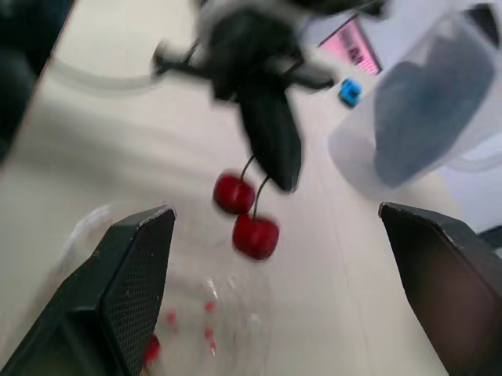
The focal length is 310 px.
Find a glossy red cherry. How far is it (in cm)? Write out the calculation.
Location: (234, 195)
Endpoints: (215, 185), (252, 204)
Span in pixels = √((252 - 215)² + (204 - 185)²) = 42 px
True span ≈ 2.6 cm
Depth = focal length · true span / span in pixels = 310 · 2.6 / 42 = 19.2 cm
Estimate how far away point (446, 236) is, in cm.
7.0
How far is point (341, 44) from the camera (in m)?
1.061
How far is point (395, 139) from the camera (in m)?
0.451
